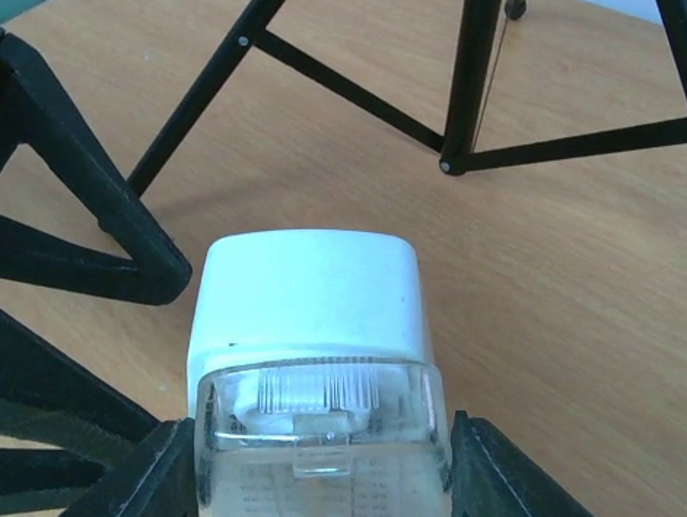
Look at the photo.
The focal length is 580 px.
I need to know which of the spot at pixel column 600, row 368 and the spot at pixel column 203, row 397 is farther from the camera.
the spot at pixel column 600, row 368
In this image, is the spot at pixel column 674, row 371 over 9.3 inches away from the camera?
yes
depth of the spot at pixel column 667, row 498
10.4 inches
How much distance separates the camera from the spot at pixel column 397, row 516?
3.8 inches
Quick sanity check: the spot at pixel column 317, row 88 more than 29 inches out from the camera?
no
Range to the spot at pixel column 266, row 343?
3.5 inches
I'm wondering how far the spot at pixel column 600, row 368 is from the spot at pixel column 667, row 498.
2.6 inches
